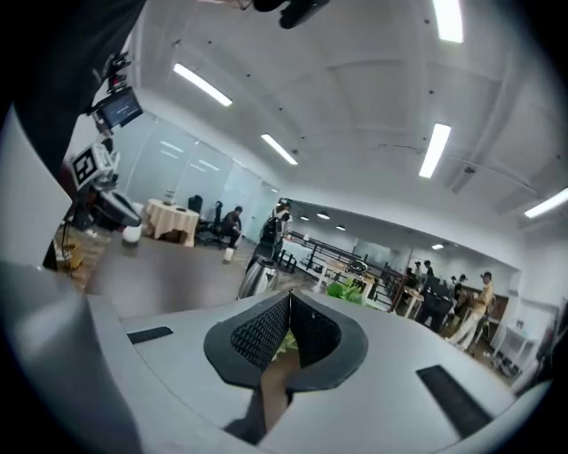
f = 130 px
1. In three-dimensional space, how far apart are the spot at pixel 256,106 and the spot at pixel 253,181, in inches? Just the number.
80.3
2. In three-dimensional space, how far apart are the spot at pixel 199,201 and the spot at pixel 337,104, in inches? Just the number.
132.2
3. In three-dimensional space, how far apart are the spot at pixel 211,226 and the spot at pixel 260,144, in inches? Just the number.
107.7
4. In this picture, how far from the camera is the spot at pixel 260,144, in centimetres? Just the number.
367.1
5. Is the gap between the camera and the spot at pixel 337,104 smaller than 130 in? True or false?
true
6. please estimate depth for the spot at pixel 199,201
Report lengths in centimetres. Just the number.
241.8
